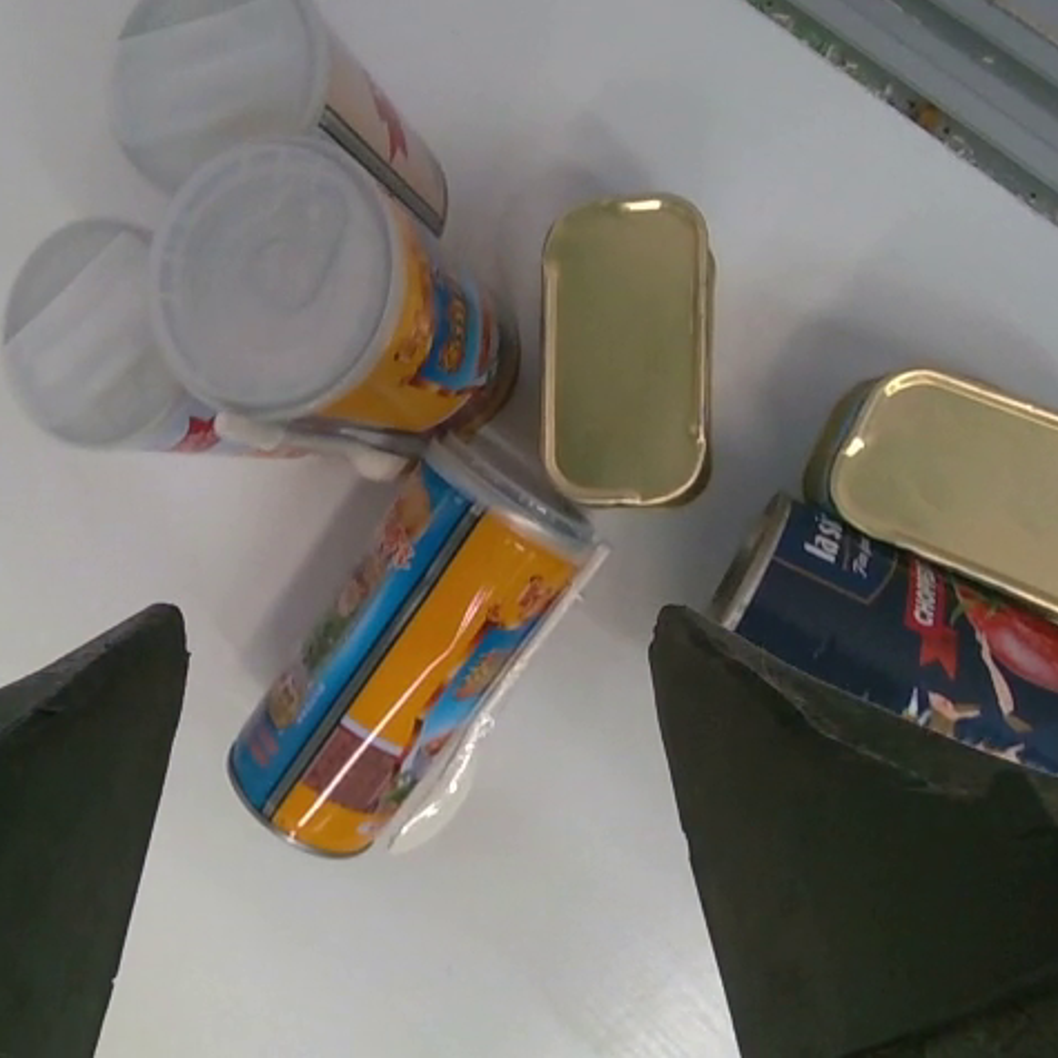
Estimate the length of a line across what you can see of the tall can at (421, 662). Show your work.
True size ≈ 6.2 cm
Edges: (334, 599), (486, 709)
Apparent size = sqrt((486 - 334)^2 + (709 - 599)^2) = 188 px
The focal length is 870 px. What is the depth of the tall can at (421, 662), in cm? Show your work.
Depth = focal length * true size / apparent size = 870 * 6.2 / 188 = 28.7 cm
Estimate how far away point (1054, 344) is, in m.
0.277
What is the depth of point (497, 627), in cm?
27.7
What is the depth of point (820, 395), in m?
0.298
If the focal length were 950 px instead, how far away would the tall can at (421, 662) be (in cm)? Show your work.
Depth = focal length * true size / apparent size = 950 * 6.2 / 188 = 31.3 cm
